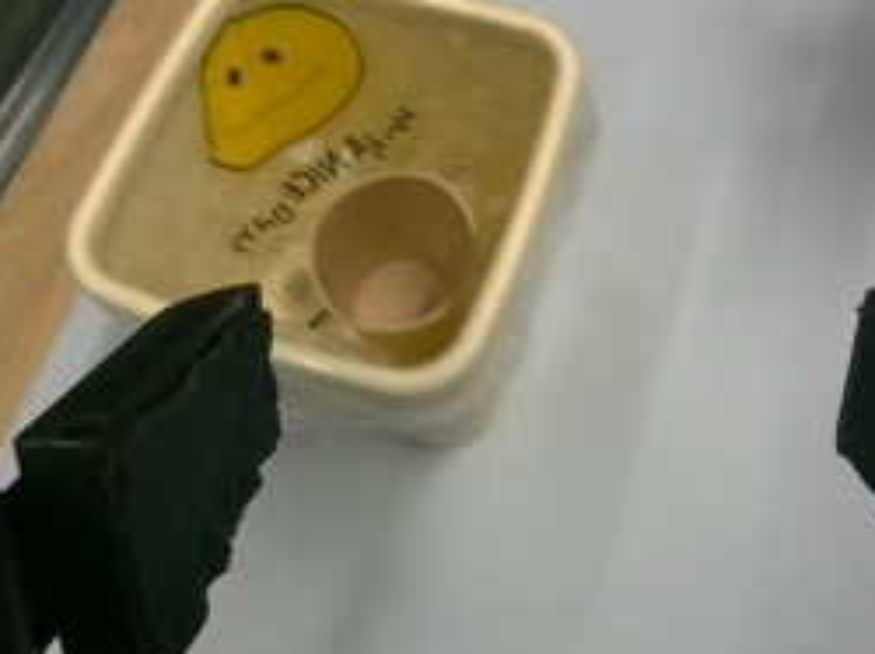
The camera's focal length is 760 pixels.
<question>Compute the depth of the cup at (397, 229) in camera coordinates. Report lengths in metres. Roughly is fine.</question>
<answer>0.37</answer>
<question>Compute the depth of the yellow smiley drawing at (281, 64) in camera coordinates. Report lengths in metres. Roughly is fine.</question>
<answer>0.34</answer>
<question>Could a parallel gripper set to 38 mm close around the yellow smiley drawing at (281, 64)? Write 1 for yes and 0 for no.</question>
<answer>0</answer>
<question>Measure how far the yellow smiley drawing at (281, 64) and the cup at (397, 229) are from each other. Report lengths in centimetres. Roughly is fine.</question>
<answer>9</answer>
